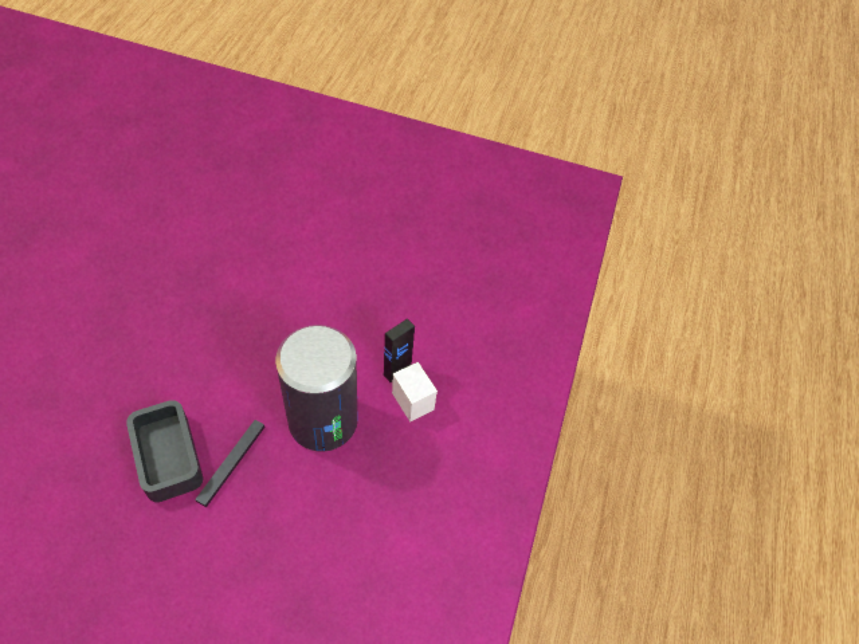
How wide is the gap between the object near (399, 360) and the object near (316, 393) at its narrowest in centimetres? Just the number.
4
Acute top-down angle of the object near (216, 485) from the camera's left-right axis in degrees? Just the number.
62
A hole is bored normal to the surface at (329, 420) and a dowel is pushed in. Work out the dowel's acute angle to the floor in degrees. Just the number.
0
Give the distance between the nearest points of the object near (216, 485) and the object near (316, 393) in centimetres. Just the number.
2
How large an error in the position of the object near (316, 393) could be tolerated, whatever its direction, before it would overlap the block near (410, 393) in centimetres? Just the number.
4
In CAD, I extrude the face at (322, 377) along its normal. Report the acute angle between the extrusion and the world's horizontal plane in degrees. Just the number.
89
